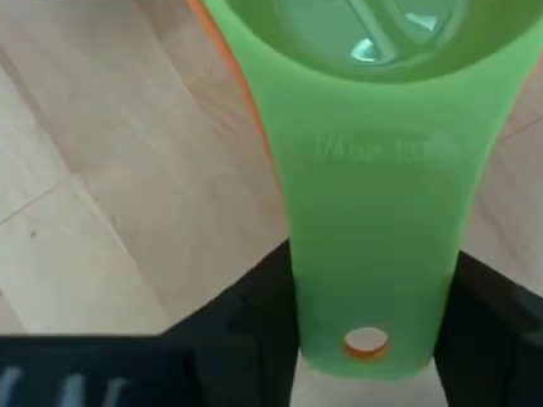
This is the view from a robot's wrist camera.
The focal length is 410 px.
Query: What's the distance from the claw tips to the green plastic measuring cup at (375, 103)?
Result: 5.7 cm
